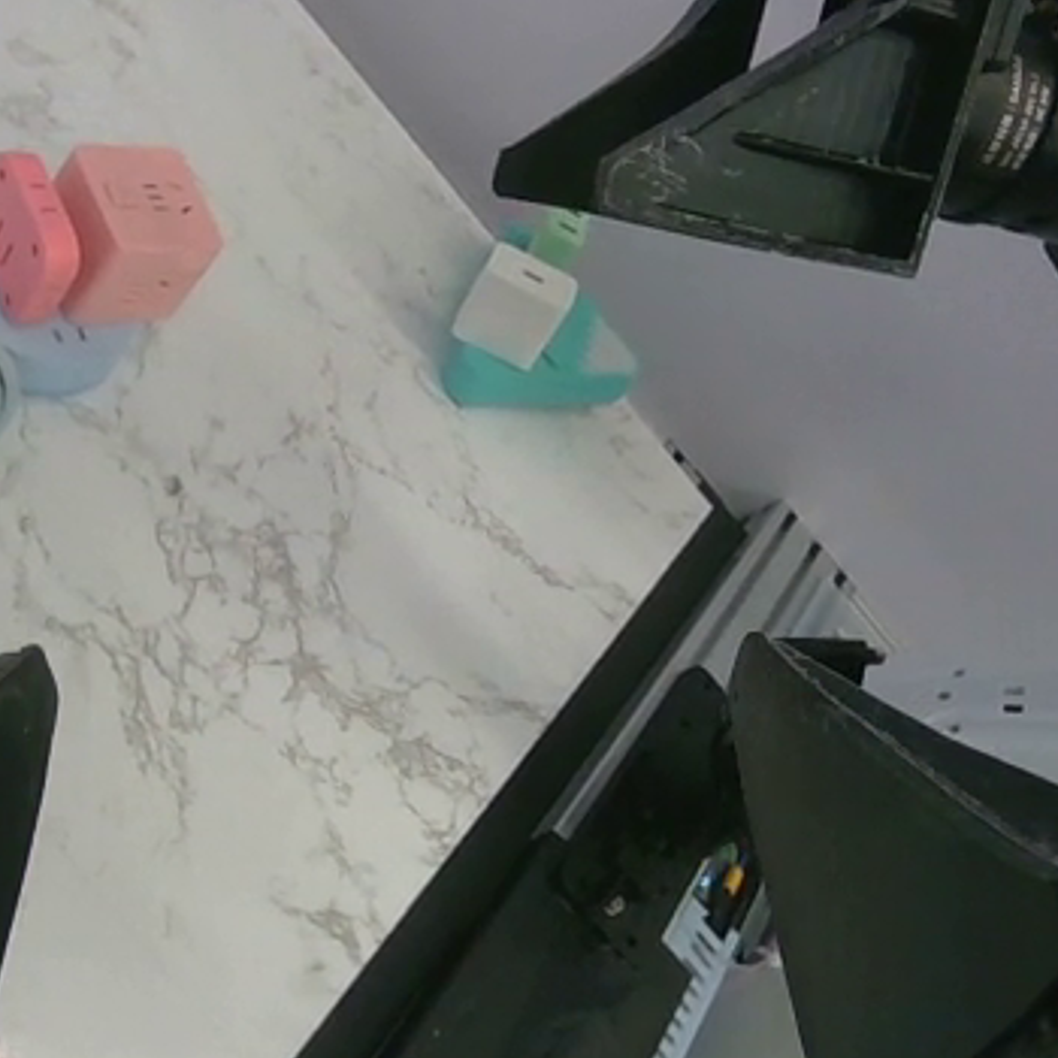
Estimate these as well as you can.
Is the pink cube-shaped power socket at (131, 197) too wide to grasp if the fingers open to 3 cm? Yes
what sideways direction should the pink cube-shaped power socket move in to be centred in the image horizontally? Right
